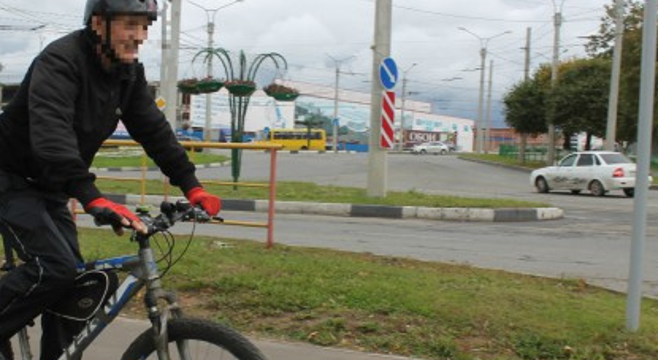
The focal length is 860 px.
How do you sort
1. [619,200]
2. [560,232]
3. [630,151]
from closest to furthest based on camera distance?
[560,232], [619,200], [630,151]

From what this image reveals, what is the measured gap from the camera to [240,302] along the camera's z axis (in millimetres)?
6329

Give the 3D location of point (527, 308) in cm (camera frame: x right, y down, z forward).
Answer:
(138, 90, 613)

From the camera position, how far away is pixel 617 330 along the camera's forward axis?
570 centimetres

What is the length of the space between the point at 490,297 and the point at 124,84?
3.83 m

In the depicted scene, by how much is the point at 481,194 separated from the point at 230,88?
8.29 m

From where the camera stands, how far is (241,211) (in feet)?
39.8

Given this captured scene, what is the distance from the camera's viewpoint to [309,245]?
34.8 feet

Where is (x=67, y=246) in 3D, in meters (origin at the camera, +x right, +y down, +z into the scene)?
(-1.00, 0.25, 3.19)

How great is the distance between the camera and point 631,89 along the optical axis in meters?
45.5

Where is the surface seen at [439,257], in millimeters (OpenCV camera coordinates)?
(1261, 894, 9970)

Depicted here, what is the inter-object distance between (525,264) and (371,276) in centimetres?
343

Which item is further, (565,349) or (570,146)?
(570,146)

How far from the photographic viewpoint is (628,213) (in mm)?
19331

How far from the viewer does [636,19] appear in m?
43.4

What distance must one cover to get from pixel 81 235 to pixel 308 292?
12.5ft

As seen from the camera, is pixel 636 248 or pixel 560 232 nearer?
pixel 636 248

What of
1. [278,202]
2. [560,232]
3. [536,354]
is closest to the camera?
[536,354]

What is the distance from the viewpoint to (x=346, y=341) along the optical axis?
5613 millimetres

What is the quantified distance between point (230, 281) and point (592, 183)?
73.9 feet

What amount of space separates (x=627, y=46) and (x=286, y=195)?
3283cm

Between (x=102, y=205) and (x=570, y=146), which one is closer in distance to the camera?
(x=102, y=205)

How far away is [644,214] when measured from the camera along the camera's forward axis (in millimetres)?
5905
